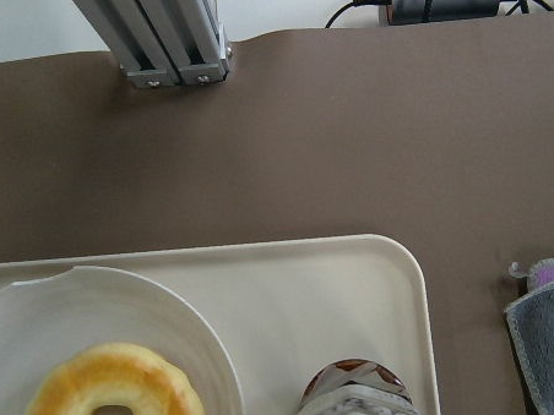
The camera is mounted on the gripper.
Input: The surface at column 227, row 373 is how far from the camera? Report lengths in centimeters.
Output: 34.0 centimeters.
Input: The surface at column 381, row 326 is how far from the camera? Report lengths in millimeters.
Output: 356 millimeters.
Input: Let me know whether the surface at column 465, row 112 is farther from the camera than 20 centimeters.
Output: Yes.
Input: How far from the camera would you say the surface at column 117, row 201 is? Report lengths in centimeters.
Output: 38.7 centimeters.
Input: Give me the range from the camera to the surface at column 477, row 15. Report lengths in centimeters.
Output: 48.2 centimeters.
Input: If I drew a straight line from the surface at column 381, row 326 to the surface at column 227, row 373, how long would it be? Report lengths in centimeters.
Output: 10.0 centimeters.
